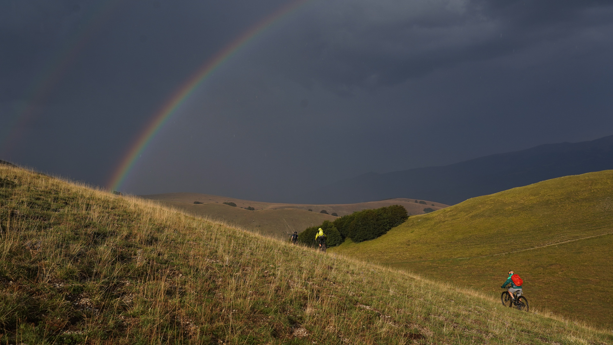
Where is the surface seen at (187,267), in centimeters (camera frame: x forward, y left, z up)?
(748, 322, -258)

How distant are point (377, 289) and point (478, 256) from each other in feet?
116

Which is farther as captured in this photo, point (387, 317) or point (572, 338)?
point (572, 338)

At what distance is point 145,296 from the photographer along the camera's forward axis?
5.47 metres

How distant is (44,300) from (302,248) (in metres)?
15.4

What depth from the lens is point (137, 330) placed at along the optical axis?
444 cm

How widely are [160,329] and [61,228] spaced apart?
5932mm

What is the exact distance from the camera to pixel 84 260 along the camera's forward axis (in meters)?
6.37

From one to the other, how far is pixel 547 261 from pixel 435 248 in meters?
16.7

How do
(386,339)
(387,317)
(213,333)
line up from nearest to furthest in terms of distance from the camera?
(213,333), (386,339), (387,317)

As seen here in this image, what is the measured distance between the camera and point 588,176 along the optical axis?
5438cm

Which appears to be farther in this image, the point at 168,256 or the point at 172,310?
the point at 168,256

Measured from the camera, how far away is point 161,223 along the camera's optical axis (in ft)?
40.7

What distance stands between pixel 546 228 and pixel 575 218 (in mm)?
4905

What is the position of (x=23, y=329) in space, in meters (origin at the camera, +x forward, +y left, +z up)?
(3.77, 3.85, -2.13)

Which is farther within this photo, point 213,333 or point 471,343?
point 471,343

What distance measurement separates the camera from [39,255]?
600 centimetres

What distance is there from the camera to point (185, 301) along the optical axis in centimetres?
562

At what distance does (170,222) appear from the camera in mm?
12906

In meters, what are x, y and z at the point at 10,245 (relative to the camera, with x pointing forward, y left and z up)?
(5.86, 6.26, -1.55)

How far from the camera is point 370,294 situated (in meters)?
9.53

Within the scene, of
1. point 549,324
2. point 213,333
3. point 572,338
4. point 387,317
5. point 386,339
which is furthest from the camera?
point 549,324

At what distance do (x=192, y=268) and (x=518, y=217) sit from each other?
2225 inches
